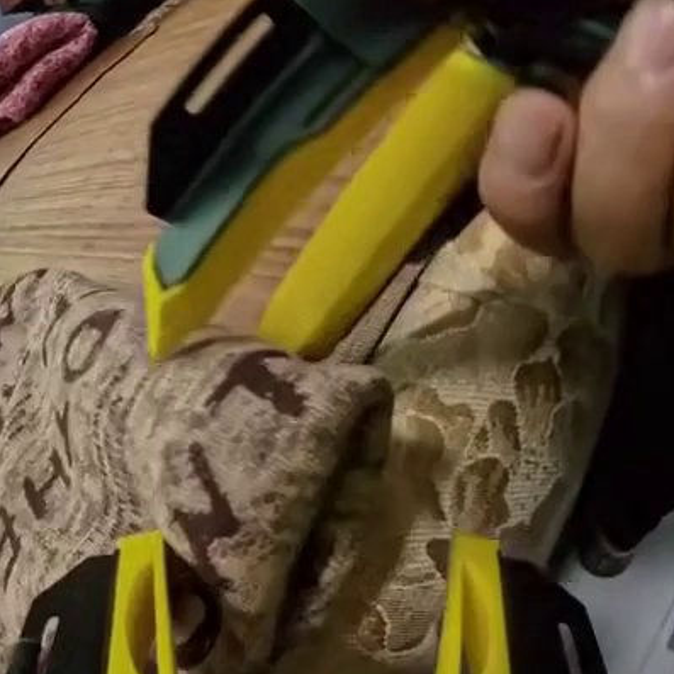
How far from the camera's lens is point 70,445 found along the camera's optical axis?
26.4 cm

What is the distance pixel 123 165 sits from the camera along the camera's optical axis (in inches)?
25.22

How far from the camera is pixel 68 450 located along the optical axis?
26.4 cm

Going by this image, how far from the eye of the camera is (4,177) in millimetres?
924

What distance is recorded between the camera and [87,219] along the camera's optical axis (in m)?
0.595

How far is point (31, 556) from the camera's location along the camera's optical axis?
0.240 meters

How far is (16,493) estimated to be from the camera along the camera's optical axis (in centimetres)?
27.7

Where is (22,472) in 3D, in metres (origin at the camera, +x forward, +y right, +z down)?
(0.283, -0.219, 0.077)

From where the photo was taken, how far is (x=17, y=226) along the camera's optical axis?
0.717 m

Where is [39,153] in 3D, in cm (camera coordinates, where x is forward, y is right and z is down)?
(88.6, -57.3, -43.0)

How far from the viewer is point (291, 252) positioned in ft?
1.268
